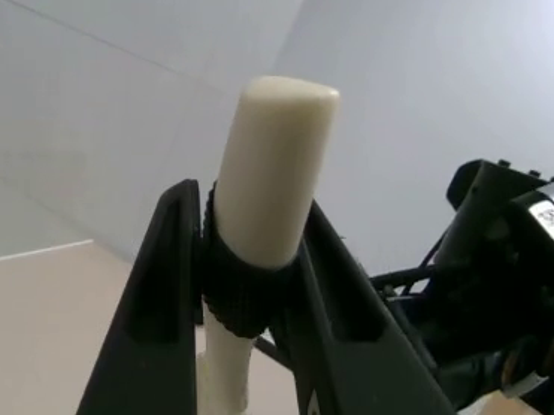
Report the depth value at point x=305, y=157.
A) 9 cm
B) 4 cm
C) 6 cm
-> A
Quick one: depth of point x=266, y=157?
A) 13 cm
B) 9 cm
-> B
depth check: point x=29, y=64 vs point x=275, y=166, which is farther
A) point x=29, y=64
B) point x=275, y=166
-> A
How far is point x=266, y=157 to point x=30, y=47?
A) 58 cm
B) 35 cm
-> A
What distance separates point x=57, y=42 from the camera?
A) 59 cm
B) 37 cm
-> A
Find the distance between point x=30, y=47 and the camera.
A) 101 cm
B) 30 cm
C) 55 cm
-> C
What's the length of the vector from point x=29, y=64 to point x=57, y=42?
A) 3 cm
B) 5 cm
C) 8 cm
-> B
I'd like the distance from the camera to point x=348, y=397.
A) 7 cm
B) 5 cm
C) 11 cm
-> A
